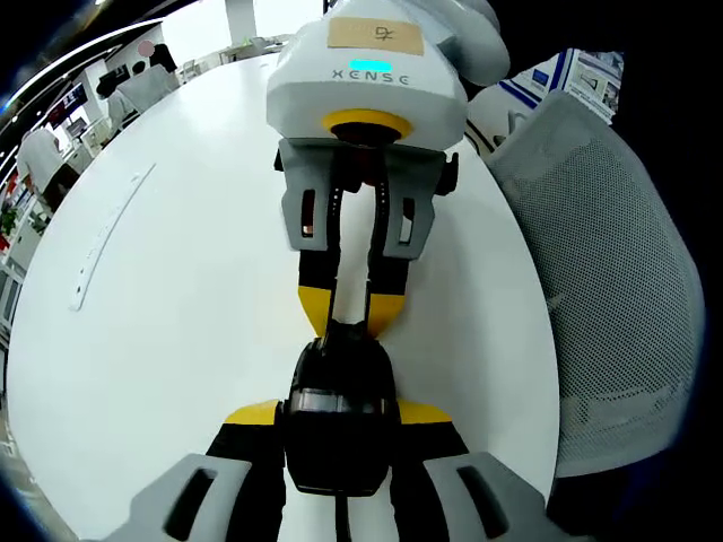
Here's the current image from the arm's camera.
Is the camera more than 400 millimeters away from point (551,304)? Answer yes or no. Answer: No.
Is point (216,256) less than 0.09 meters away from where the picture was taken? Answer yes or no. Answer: No.
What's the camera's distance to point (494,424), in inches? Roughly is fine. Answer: 6 inches.
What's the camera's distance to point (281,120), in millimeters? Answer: 69 millimeters.
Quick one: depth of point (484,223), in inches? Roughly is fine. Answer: 9 inches.
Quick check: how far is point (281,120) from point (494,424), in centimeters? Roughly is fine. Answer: 23 centimeters.
